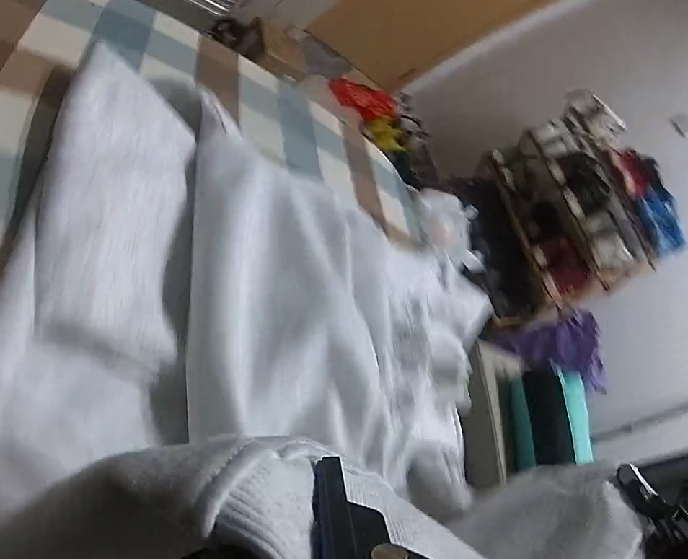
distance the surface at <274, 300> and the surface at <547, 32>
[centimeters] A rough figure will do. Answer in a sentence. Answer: The vector from the surface at <274, 300> to the surface at <547, 32> has a length of 211 cm.
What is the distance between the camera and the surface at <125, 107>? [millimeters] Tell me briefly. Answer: The depth of the surface at <125, 107> is 238 mm.
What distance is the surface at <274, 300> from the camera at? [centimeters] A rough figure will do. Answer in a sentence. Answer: Looking through the camera, the surface at <274, 300> is about 25 cm away.
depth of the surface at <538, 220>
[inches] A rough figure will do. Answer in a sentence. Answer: Relative to the camera, the surface at <538, 220> sits at a depth of 52 in.
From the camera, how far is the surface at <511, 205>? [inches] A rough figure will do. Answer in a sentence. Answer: From the viewpoint of this photo, the surface at <511, 205> is 54 in away.
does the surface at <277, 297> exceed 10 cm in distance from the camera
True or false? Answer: True.
